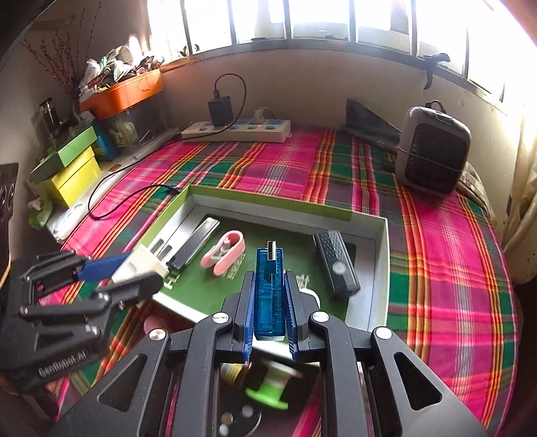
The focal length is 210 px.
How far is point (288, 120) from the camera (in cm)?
45.4
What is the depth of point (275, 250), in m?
0.114
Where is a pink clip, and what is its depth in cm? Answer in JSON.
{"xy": [228, 249], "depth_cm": 20.2}
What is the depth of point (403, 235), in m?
0.213
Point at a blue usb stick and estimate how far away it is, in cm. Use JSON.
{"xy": [269, 316], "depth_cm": 9.7}
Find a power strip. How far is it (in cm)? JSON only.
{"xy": [271, 131], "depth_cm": 37.8}
